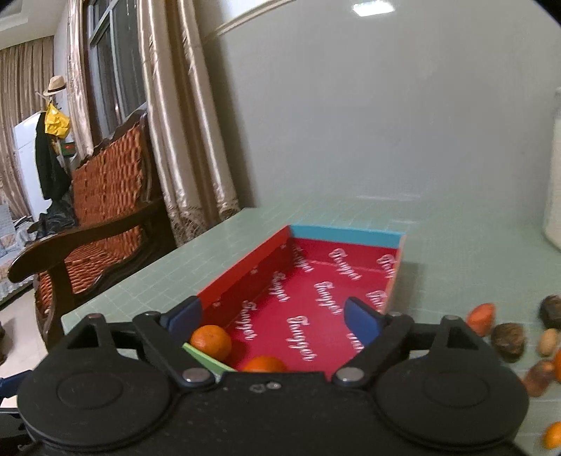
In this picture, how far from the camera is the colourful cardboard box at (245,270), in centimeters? Roughly 31.3 cm.
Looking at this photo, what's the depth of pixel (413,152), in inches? About 17.9 in.
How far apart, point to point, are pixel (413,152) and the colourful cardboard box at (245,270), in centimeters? It comes to 40.6 cm.
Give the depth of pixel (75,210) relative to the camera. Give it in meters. Roughly 1.650 m.
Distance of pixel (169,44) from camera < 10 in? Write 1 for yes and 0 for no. 0
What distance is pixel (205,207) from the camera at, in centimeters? Estimated at 74.1 cm.
